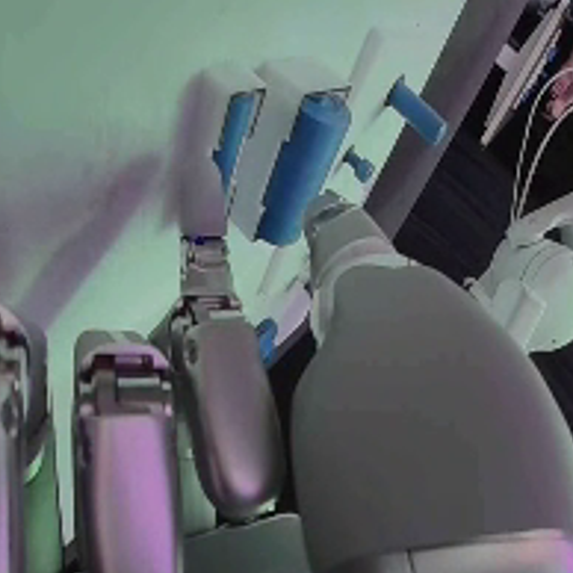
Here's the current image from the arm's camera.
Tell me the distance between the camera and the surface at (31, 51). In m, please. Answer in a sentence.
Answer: From the lens, the surface at (31, 51) is about 0.074 metres away.
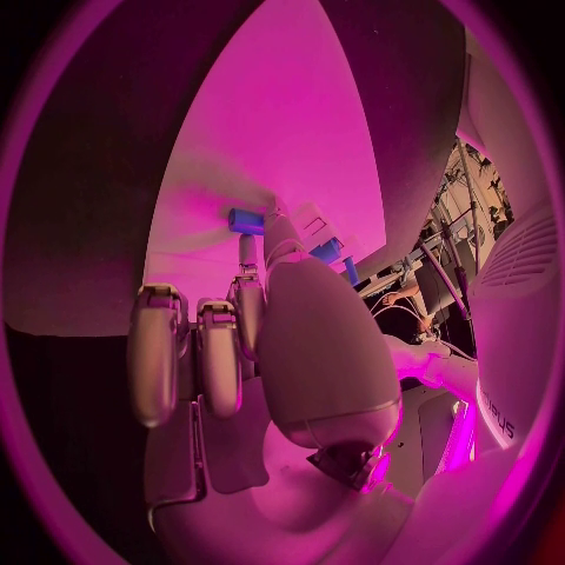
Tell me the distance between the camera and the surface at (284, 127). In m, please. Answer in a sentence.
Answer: From the lens, the surface at (284, 127) is about 0.072 metres away.
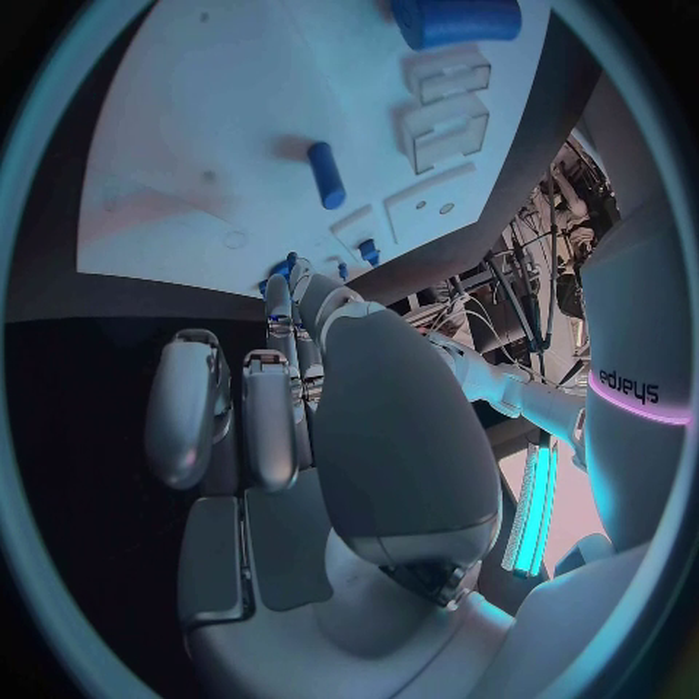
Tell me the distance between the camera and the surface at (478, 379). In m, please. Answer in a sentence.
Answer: From the lens, the surface at (478, 379) is about 0.370 metres away.
